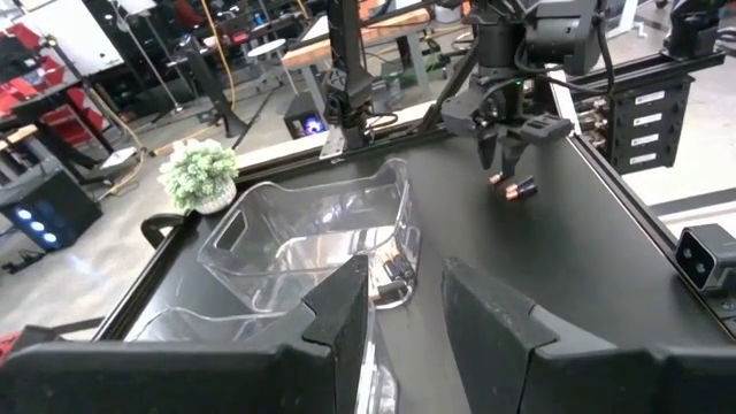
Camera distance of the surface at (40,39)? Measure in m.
The camera is 3.782 meters from the surface at (40,39).
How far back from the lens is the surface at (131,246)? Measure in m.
Somewhere near 2.802 meters.
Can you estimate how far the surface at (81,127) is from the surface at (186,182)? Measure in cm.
They're about 489.8 centimeters apart.
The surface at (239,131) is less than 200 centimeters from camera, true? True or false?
False.
